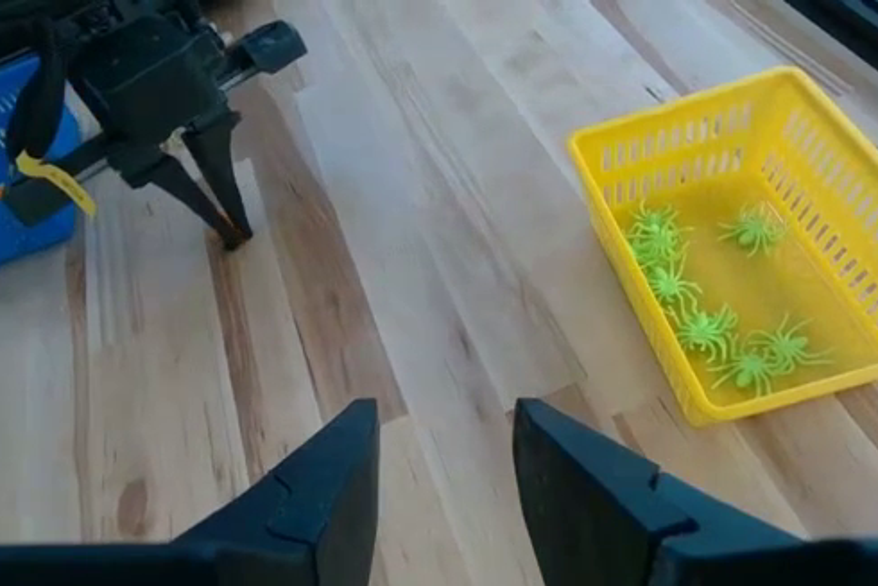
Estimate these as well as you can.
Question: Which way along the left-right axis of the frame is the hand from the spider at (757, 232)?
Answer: left

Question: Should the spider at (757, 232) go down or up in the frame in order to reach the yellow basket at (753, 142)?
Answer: up

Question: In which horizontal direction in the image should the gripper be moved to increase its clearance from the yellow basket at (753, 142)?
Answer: left

